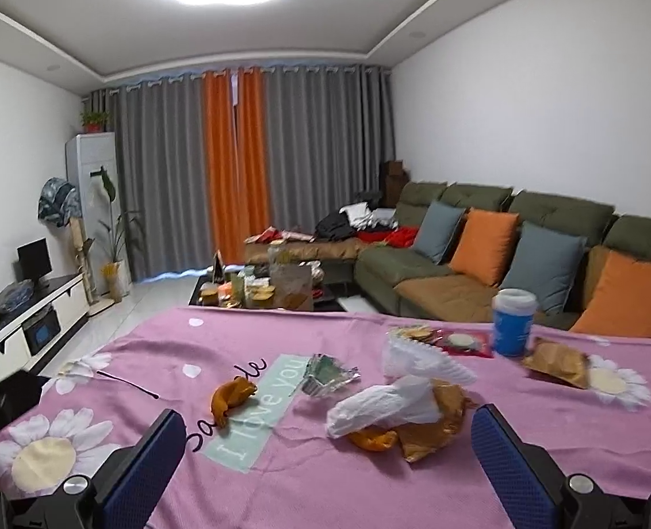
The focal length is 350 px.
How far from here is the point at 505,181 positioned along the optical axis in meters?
2.204

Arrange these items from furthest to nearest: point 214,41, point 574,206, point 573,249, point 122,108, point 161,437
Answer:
point 122,108, point 214,41, point 574,206, point 573,249, point 161,437

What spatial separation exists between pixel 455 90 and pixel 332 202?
1.847 meters

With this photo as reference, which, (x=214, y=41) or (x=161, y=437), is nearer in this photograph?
(x=161, y=437)

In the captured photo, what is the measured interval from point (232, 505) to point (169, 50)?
3745 millimetres

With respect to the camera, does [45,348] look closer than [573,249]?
No

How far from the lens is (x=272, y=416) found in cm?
30.1

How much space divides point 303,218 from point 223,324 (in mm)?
3442

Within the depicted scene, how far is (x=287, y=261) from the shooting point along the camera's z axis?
1998mm

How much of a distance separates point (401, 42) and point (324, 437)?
3.639 meters

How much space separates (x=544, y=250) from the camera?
4.463 feet

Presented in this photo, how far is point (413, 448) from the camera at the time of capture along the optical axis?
0.241 m

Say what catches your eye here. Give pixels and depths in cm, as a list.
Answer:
- blue cup [512,322]: 37.5 cm
- white tissue [382,405]: 26.0 cm
- white plastic bag [422,362]: 26.4 cm
- crumpled foil wrapper [330,374]: 32.7 cm
- brown wrapper [439,425]: 24.9 cm
- pink flowered tablecloth [382,520]: 18.2 cm

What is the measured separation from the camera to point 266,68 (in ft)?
11.398

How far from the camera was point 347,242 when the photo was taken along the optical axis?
2738 mm

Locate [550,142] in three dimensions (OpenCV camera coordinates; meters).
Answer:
(1.329, -0.780, 1.722)

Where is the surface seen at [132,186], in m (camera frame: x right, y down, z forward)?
(-2.085, -0.920, 3.393)

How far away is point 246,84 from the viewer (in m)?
3.462
